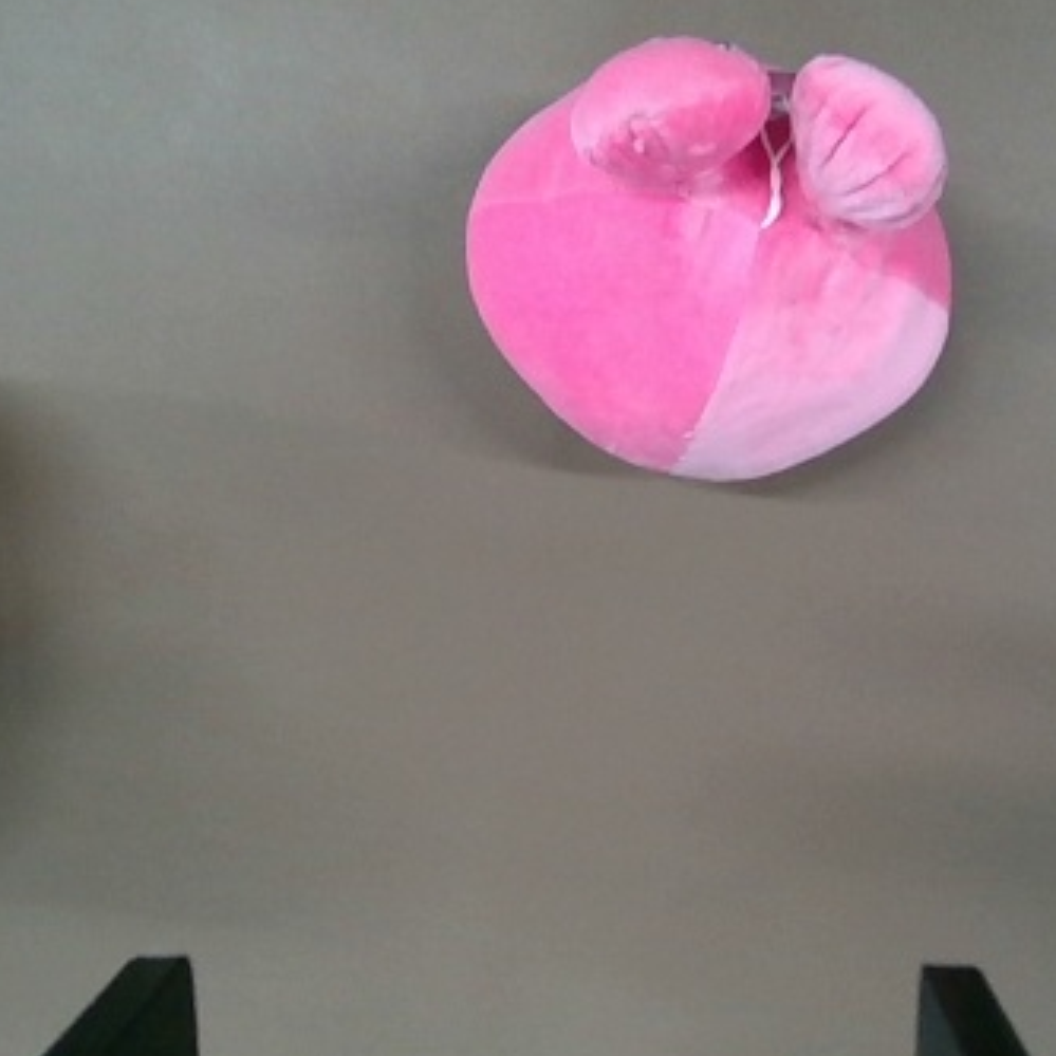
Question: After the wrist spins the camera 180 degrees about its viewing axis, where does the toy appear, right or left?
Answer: left

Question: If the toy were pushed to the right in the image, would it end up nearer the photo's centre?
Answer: no

